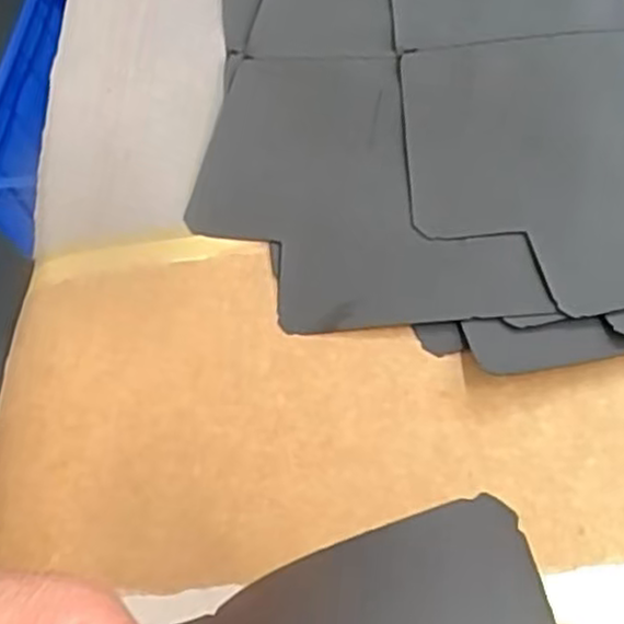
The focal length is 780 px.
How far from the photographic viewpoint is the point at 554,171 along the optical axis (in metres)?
0.322

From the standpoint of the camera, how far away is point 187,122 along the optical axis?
1.293 feet

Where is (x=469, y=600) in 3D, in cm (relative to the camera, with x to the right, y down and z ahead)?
(3.3, 6.0, 16.0)

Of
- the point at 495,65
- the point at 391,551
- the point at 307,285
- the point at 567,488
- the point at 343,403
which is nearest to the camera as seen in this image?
the point at 391,551

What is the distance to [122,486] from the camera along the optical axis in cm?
29.0

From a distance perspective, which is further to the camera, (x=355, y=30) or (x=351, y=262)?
(x=355, y=30)

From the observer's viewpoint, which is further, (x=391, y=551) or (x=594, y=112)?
(x=594, y=112)

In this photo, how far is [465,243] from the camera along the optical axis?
1.048ft

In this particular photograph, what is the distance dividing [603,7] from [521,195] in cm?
12.4

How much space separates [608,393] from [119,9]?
34.3cm

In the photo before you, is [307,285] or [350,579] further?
[307,285]

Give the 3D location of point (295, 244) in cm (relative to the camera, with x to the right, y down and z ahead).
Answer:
(-0.7, -2.9, 33.8)

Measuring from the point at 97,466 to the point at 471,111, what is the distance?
0.710 feet

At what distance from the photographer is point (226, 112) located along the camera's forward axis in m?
0.393

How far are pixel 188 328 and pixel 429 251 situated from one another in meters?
0.103

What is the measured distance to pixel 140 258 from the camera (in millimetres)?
345

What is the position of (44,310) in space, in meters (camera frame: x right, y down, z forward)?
(-0.110, -0.001, 0.341)

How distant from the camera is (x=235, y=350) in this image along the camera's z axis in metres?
0.314

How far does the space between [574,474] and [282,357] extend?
0.389 feet

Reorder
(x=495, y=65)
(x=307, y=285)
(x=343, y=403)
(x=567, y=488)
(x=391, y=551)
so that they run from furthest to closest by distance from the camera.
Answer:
1. (x=495, y=65)
2. (x=307, y=285)
3. (x=343, y=403)
4. (x=567, y=488)
5. (x=391, y=551)

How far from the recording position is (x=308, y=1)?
42.6cm

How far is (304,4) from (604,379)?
0.859 feet

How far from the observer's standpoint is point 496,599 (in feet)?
0.520
